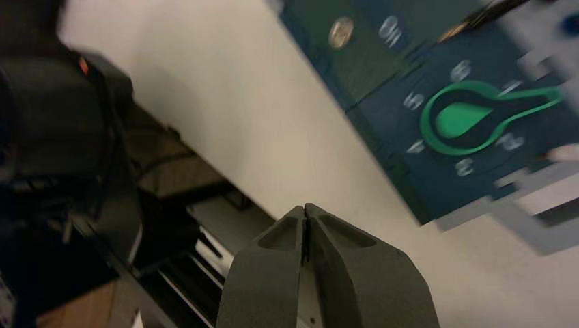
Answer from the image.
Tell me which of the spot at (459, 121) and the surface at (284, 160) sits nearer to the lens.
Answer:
The spot at (459, 121) is nearer.
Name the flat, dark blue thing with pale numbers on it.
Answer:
a numbered mat or board
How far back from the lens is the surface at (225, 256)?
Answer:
That's 50.6cm.
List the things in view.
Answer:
gripper fingers, pale tabletop, numbered blue board, green spoon-like object, small round metallic-looking item, thin pointed item, dark equipment
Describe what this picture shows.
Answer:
A dark gripper points over a pale tabletop holding a dark blue numbered board with a green, spoon-like object on it, with dark equipment off to the left.
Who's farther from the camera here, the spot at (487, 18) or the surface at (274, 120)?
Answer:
The surface at (274, 120) sits farther back.
